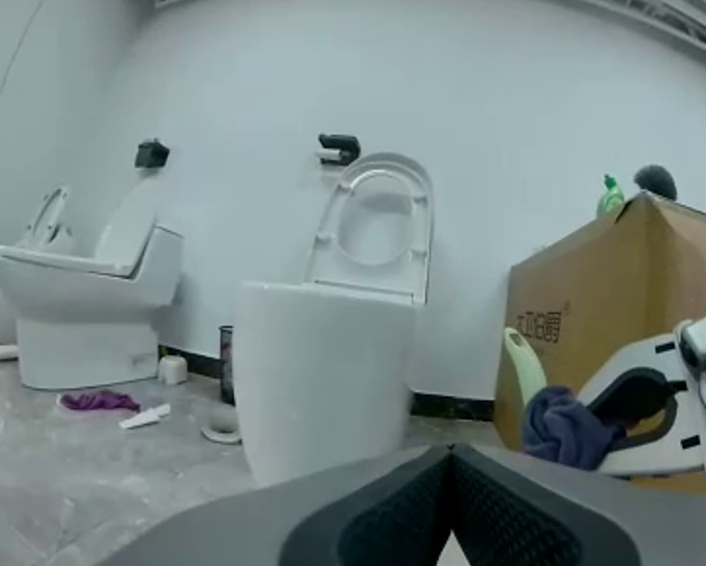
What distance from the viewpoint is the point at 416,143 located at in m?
1.231

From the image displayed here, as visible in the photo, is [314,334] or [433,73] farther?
[433,73]

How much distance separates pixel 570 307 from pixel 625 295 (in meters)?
0.179

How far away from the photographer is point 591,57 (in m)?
1.063

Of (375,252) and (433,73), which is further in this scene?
(433,73)

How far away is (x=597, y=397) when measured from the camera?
151 millimetres

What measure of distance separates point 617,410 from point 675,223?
37.1cm

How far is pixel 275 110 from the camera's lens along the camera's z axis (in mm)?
1435

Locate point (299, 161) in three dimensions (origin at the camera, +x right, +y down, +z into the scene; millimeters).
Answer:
(-262, -553, 1361)

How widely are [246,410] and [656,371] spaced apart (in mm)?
520

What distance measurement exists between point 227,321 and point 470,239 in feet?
3.686

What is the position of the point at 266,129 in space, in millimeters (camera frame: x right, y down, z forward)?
(-456, -742, 1432)

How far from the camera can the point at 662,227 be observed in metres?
0.276

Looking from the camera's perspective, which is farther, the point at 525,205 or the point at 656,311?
the point at 525,205

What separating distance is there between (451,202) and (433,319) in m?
0.498

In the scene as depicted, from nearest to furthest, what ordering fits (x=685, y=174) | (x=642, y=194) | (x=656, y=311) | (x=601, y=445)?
(x=601, y=445) → (x=656, y=311) → (x=642, y=194) → (x=685, y=174)

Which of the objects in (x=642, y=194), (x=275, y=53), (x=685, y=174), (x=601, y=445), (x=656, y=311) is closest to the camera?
(x=601, y=445)

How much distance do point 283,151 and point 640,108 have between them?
1.889 m

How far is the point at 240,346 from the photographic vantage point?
1.516ft

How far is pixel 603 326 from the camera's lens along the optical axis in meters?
0.376

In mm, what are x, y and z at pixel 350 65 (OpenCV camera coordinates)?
(-81, -1107, 1374)

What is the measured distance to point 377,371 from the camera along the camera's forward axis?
44.7 cm

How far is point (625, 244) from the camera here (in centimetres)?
33.9
